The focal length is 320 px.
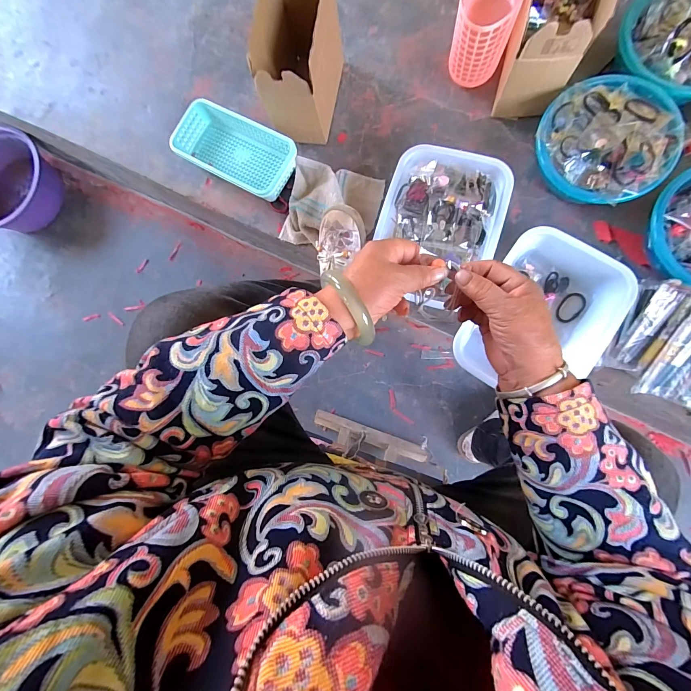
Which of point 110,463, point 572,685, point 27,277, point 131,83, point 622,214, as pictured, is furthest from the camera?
point 27,277

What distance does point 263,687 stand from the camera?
11.8cm

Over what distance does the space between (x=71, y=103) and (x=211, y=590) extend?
3.654ft

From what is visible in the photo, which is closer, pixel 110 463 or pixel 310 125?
pixel 110 463

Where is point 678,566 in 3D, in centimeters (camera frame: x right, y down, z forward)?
(26.4, 17.5, 25.7)

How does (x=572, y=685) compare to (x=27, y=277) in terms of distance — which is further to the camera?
(x=27, y=277)

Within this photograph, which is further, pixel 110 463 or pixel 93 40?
pixel 93 40

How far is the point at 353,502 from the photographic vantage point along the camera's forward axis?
250 millimetres

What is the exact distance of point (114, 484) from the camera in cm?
20.6

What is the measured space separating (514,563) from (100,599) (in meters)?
0.258

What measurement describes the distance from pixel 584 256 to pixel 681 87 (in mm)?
344

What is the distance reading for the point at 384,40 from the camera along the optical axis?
0.711 meters

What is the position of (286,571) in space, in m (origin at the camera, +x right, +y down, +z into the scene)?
(-0.033, 0.127, 0.182)

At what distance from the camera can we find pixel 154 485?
228 millimetres

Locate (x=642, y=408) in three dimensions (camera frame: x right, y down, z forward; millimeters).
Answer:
(579, 123, 631)

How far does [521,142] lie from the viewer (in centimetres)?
65.3

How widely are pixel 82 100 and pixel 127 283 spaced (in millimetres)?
438

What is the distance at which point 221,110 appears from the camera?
68.7cm

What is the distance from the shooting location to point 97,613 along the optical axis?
0.137 metres

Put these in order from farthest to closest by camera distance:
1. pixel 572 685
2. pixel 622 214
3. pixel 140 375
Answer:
1. pixel 622 214
2. pixel 140 375
3. pixel 572 685

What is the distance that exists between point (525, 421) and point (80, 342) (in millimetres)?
1159

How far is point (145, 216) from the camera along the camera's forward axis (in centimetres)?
92.7

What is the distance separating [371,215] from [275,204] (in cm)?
20.8
